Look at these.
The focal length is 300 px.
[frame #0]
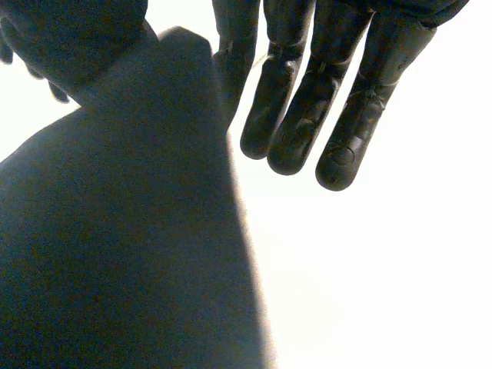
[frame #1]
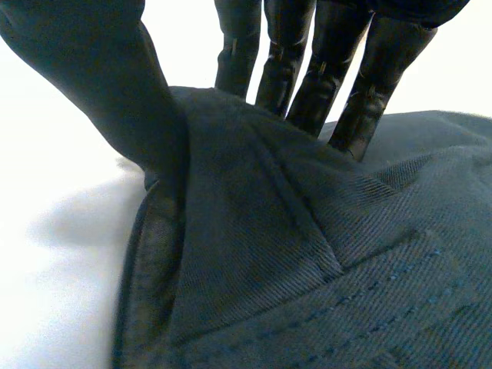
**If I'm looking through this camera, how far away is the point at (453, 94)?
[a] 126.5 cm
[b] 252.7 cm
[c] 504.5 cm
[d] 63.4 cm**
d

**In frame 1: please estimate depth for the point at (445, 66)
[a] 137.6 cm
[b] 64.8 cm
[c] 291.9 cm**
b

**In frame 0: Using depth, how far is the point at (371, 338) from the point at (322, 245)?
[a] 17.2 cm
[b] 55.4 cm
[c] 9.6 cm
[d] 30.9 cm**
a

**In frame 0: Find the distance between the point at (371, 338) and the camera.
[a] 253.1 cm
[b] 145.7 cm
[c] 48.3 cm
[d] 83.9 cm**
c

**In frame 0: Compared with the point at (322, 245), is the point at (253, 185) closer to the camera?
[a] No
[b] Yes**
a

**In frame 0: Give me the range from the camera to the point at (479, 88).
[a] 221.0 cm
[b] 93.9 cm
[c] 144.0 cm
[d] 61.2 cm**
d

